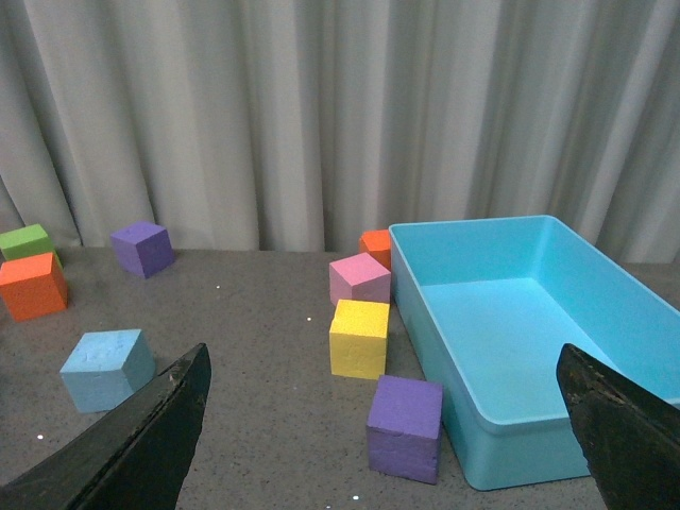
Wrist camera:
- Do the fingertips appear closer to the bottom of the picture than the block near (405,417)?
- No.
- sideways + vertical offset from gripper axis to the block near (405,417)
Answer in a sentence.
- Shift 4.5 cm right and 21.6 cm down.
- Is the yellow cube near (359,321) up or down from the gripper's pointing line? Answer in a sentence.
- Move down.
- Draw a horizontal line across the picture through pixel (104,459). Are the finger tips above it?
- Yes.
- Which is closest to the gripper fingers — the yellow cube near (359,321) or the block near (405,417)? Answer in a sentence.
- Closest is the block.
